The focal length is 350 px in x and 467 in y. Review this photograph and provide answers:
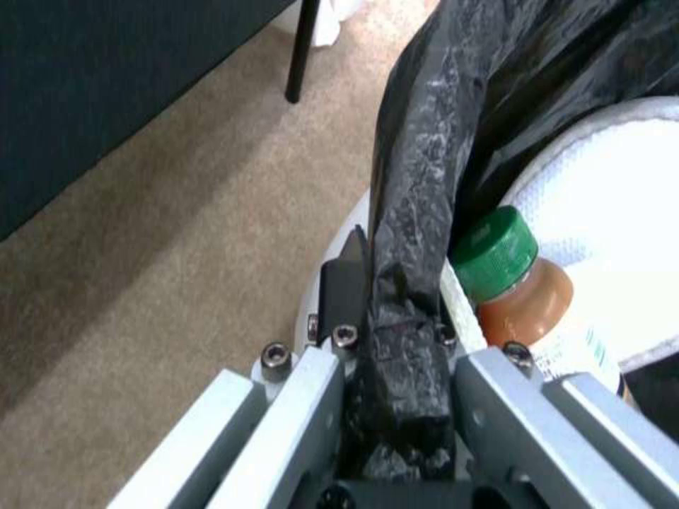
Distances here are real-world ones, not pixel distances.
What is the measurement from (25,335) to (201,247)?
0.595 ft

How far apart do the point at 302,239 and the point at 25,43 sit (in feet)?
1.124

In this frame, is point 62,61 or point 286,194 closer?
point 62,61

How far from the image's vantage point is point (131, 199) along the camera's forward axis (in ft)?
1.400

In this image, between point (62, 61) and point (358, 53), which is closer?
point (62, 61)

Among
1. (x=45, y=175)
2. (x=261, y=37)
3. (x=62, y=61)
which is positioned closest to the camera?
(x=62, y=61)

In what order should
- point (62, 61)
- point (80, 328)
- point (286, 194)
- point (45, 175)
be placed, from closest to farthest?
point (62, 61) < point (45, 175) < point (80, 328) < point (286, 194)

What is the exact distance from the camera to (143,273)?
402 mm

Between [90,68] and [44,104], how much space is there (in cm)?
2.8

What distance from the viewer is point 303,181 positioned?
522 mm

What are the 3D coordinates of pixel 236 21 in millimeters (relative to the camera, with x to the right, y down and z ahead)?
(-88, -150, 297)

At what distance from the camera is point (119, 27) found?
0.203 m

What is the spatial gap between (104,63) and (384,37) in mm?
605

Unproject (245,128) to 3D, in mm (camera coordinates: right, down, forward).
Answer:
(-141, -141, 521)

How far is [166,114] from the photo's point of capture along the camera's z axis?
48.4cm

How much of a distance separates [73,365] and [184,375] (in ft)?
0.350

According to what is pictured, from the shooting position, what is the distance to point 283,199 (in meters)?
0.499

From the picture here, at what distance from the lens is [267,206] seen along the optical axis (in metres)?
0.487

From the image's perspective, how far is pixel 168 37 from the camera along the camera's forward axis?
0.787 ft

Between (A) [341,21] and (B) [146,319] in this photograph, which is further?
(A) [341,21]

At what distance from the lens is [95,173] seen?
42.3 centimetres

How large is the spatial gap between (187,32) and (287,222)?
0.255m

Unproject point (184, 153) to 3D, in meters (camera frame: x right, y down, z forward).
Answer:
(-0.212, -0.103, 0.473)
